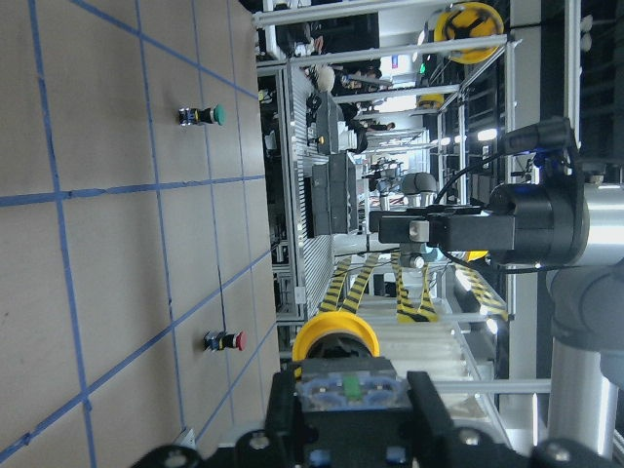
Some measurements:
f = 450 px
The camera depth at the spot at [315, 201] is 225 cm.
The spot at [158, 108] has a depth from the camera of 77 cm.
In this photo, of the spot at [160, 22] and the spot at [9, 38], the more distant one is the spot at [160, 22].
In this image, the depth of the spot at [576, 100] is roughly 123 cm.
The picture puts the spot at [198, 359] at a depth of 89 cm.
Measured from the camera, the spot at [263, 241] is 140 cm away.
